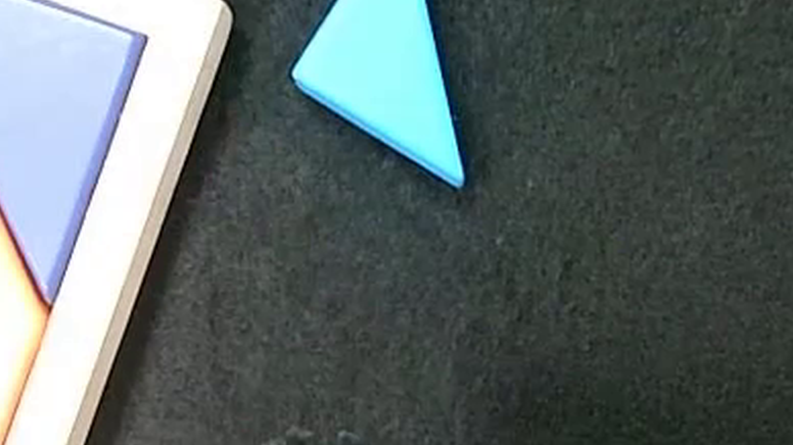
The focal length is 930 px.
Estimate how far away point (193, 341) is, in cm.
16.4
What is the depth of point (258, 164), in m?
0.163
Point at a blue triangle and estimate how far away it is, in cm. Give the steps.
Location: (383, 54)
Edges: (293, 77), (437, 45)
Size in the image = √((437 − 293)² + (77 − 45)²) = 148 px
Real size ≈ 2.5 cm
Distance from the camera = focal length × real size ÷ size in the image = 930 × 2.5 ÷ 148 = 15.7 cm
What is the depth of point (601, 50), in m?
0.162
